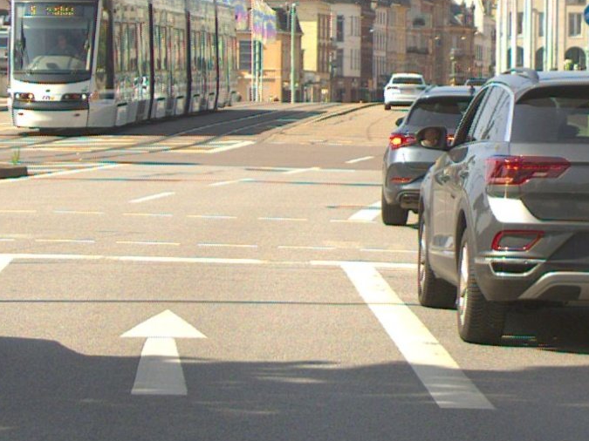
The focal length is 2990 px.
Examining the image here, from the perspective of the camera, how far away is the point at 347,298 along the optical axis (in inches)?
785

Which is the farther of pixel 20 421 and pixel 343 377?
pixel 343 377

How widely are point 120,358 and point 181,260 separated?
319 inches

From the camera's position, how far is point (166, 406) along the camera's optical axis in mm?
13344

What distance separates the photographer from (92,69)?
214ft

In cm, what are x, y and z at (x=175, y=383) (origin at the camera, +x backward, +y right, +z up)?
(-1437, -57, -78)

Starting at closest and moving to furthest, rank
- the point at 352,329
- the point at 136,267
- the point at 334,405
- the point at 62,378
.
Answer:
the point at 334,405
the point at 62,378
the point at 352,329
the point at 136,267

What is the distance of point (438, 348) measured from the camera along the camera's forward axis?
16.3 meters

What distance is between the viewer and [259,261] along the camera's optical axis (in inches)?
936

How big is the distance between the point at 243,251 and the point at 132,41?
41464 mm

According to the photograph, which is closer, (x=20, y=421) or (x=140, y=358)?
(x=20, y=421)

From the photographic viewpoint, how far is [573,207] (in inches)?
628

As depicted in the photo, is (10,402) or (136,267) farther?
(136,267)

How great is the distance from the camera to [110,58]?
214 ft

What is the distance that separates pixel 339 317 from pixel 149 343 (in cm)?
221

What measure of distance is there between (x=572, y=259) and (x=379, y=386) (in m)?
1.88

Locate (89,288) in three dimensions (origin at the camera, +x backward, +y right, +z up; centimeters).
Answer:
(-2012, -138, -46)

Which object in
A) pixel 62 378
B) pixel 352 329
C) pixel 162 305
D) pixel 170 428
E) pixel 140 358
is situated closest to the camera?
pixel 170 428

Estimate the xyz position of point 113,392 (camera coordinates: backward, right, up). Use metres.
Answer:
(-13.91, -0.84, -0.80)

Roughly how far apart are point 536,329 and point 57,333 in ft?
8.97

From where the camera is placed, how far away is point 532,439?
493 inches

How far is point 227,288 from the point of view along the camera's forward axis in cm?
2032

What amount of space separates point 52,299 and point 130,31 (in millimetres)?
47218
